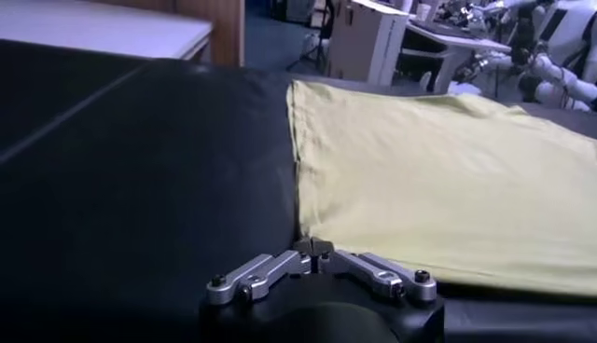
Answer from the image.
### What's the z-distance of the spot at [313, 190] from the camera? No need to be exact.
35 cm

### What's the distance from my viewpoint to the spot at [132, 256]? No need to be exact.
25 cm

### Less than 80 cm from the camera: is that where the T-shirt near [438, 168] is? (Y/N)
Y

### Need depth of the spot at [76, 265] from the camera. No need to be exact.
23 cm

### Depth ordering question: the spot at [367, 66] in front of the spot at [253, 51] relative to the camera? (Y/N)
Y

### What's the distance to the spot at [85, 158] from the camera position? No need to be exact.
34 cm

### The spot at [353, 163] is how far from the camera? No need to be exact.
40 cm

